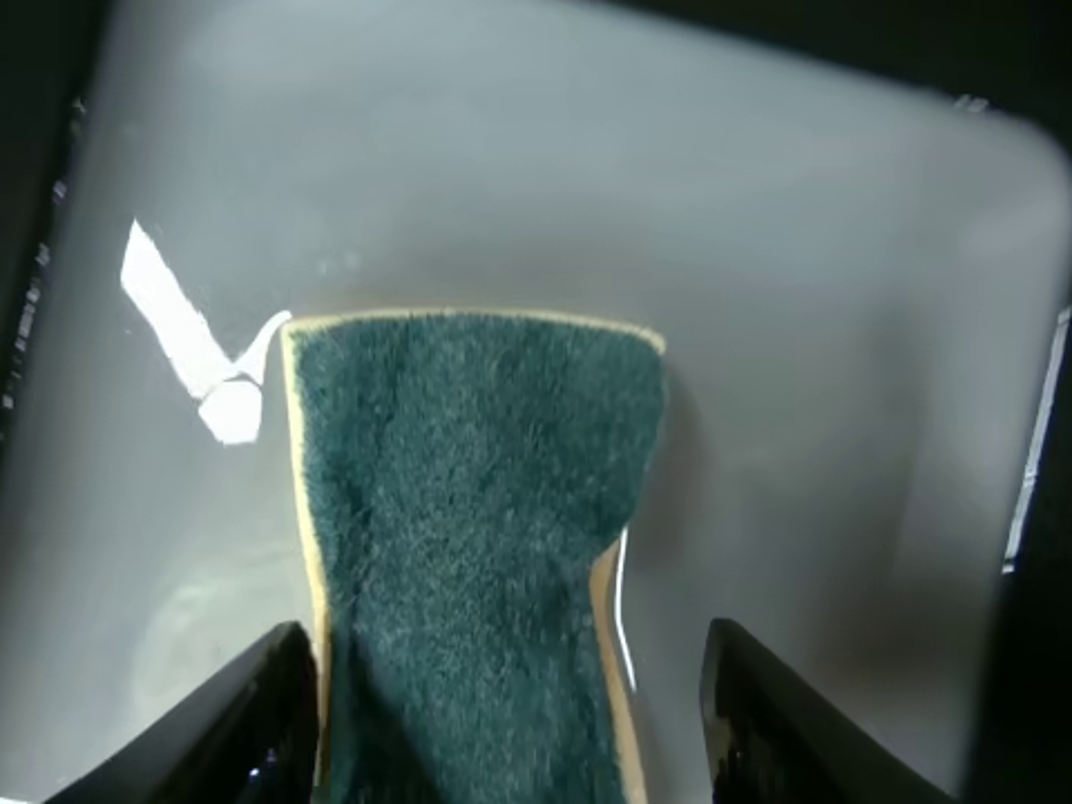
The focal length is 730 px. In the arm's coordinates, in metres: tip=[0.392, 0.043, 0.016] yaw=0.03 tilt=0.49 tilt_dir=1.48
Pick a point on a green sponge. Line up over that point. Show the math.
Green sponge: at (463, 483)
Where the gripper would land: (504, 660)
Error right in the image: about -0.005 m
Error up in the image: about 0.023 m
Image right, in the arm's axes = (cos(yaw), sin(yaw)) = (cos(0.03), sin(0.03)) = (1.000, 0.030)
Image up, in the arm's axes = (-sin(yaw), cos(yaw)) = (-0.030, 1.000)
Move = error right * image right + error up * image up = -0.005 * (1.000, 0.030) + 0.023 * (-0.030, 1.000) = (-0.006, 0.023) m
Target = tip + move = (0.392, 0.043) + (-0.006, 0.023) = (0.386, 0.066) m
Distance to move = sqrt((-0.006)^2 + 0.023^2) = 0.024 m
Already lined up (within 0.02 m)? 0.024 >= 0.02, so no
